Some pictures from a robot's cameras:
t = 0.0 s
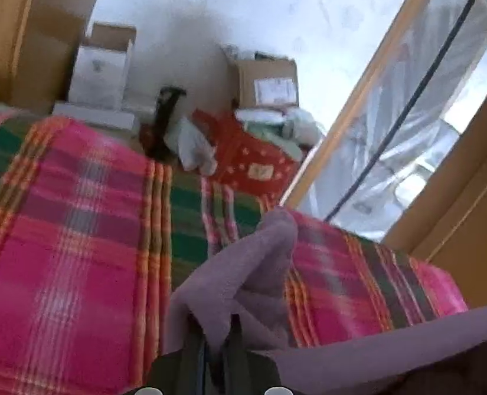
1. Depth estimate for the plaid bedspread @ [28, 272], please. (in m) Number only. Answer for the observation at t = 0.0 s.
0.23
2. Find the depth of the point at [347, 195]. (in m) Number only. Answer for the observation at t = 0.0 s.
1.94
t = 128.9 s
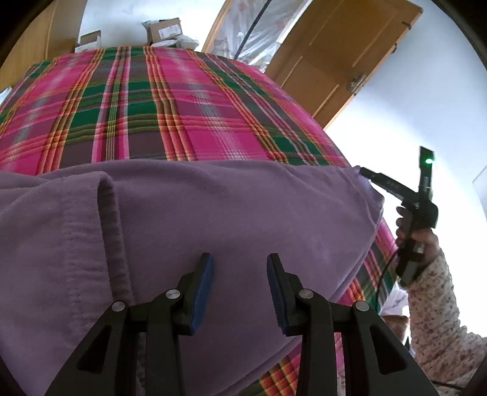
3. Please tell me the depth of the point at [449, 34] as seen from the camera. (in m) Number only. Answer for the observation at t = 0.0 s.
1.43
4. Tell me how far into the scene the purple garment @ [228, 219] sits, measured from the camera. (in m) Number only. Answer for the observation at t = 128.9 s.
0.14
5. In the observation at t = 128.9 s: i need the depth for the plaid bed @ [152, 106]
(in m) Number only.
0.19
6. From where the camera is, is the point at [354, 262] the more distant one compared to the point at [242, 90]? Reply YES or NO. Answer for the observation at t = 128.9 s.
NO
